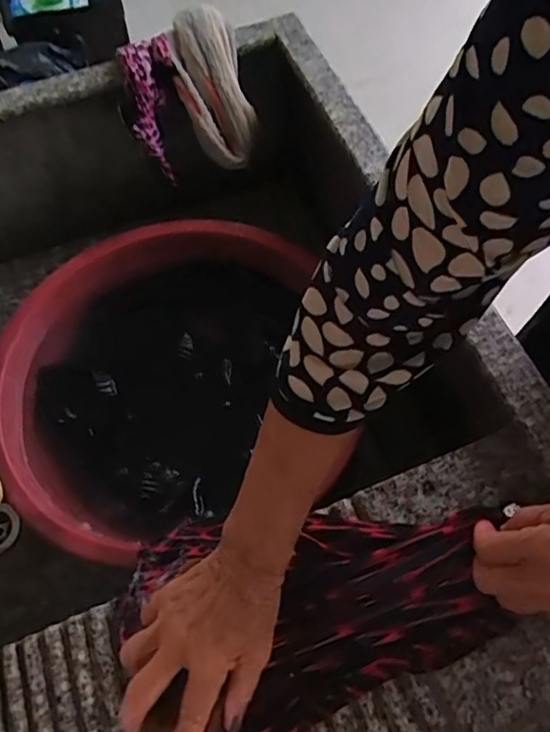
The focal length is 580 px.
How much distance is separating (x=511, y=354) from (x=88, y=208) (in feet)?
1.89

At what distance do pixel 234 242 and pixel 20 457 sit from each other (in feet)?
1.05

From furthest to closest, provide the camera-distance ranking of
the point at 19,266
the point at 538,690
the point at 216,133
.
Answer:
the point at 19,266
the point at 216,133
the point at 538,690

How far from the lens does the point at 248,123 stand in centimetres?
69.3

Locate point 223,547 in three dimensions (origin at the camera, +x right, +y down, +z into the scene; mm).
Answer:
(-35, 123, 387)

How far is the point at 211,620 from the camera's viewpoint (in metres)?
0.36

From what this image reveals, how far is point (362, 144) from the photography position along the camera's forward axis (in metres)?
0.58

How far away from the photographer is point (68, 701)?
435mm

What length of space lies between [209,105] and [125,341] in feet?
0.92

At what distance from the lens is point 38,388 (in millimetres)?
589

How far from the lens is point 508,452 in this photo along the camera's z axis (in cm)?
44.7

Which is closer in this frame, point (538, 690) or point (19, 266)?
point (538, 690)

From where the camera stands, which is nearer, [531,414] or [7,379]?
[531,414]

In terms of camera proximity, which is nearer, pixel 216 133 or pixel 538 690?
pixel 538 690

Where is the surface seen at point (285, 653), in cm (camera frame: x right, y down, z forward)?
(0.7, 20.8, 40.9)

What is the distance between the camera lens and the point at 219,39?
2.130 feet

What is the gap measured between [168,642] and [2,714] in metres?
0.18

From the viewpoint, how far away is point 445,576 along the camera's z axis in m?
0.40

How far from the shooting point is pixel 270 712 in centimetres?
39.3

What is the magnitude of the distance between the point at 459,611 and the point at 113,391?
387 mm

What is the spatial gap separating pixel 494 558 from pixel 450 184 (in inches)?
9.55

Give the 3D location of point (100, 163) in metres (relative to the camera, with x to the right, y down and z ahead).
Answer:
(-0.218, -0.252, 0.735)

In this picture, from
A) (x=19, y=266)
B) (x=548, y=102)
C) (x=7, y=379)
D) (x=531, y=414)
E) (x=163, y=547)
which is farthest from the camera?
(x=19, y=266)
